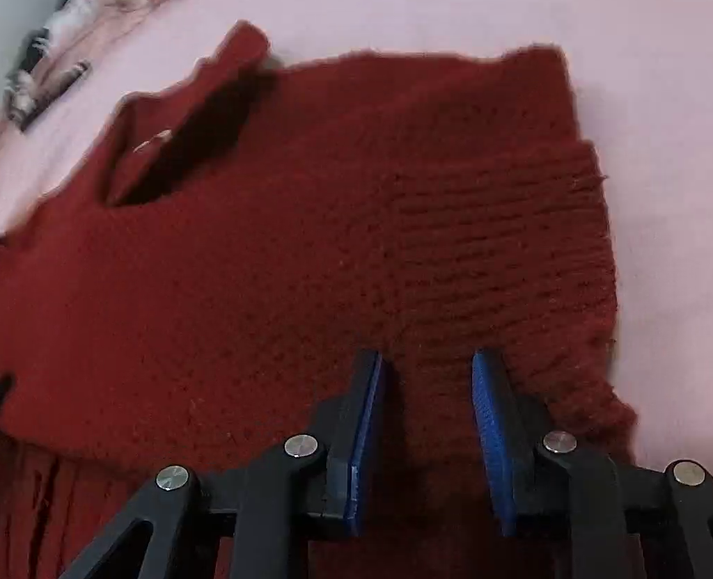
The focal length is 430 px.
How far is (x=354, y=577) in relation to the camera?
95mm

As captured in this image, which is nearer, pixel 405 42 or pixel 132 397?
pixel 132 397

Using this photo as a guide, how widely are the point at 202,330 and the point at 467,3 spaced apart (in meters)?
0.247

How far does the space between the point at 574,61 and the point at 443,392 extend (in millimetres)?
161

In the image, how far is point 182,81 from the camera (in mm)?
347

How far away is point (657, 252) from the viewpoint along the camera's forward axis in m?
0.104

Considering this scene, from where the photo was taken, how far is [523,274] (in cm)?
10.8

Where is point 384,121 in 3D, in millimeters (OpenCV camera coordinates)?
(9, -63, 151)

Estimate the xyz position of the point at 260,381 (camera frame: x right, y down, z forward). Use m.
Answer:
(-0.030, 0.028, 0.128)

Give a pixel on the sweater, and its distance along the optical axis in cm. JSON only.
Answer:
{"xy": [287, 243], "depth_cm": 14.6}

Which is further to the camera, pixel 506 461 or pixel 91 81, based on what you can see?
pixel 91 81

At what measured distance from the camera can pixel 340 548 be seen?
3.93 inches

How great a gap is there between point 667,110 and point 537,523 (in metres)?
0.157

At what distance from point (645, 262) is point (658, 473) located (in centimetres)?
6.8

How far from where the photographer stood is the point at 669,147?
11.7 cm

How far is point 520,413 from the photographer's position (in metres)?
0.081

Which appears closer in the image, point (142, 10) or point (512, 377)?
point (512, 377)

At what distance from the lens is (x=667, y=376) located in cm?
8.8
